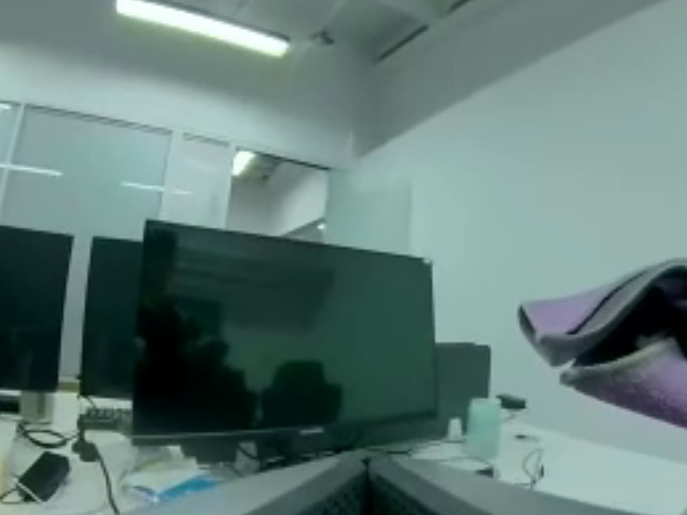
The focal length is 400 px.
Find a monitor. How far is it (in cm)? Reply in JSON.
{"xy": [255, 333], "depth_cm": 70.7}
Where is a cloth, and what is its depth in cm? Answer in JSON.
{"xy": [611, 341], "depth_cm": 20.2}
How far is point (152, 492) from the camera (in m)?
0.53
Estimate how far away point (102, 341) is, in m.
0.86
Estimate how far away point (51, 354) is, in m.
0.82
